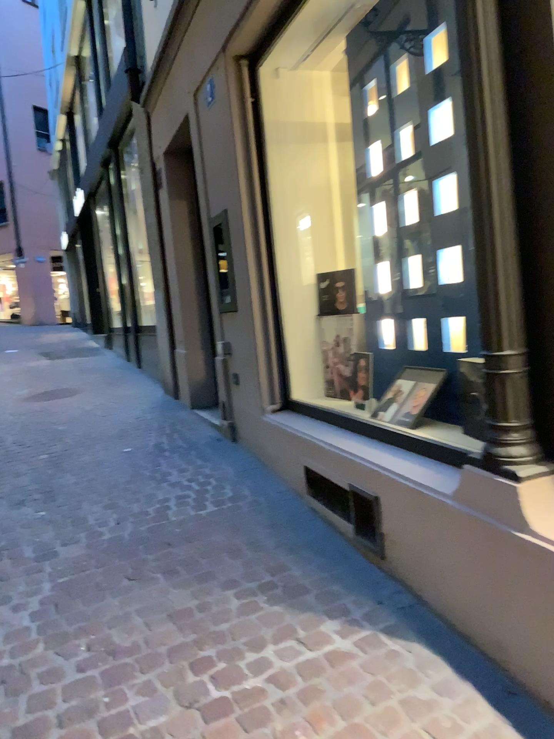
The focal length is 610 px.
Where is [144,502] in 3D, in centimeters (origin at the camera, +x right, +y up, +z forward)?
(-72, -77, 336)

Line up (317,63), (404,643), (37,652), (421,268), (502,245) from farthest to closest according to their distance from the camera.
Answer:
(317,63) > (421,268) > (37,652) > (404,643) > (502,245)

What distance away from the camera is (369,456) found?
8.05ft

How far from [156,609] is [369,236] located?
197 cm

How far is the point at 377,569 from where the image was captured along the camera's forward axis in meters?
2.38

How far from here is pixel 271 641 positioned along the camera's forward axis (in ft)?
6.59

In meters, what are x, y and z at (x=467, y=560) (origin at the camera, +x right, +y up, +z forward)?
(0.57, -0.59, 1.83)

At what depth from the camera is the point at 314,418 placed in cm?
322

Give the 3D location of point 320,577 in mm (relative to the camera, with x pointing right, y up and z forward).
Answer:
(173, -836, 2379)

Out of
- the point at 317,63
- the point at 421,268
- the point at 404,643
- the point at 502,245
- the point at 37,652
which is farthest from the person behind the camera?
the point at 317,63

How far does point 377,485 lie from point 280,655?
725mm

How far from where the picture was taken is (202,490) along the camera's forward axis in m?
3.45

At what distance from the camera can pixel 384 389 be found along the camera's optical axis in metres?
3.22

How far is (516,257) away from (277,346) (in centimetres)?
212

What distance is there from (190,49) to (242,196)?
1390 millimetres

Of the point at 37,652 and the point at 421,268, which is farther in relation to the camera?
the point at 421,268

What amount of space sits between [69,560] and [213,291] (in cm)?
219

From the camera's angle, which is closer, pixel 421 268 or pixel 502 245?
pixel 502 245

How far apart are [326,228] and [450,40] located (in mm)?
1506

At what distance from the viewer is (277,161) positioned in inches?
143

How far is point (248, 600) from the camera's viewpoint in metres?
2.27

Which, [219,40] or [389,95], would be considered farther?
[219,40]

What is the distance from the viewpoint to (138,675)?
1900mm
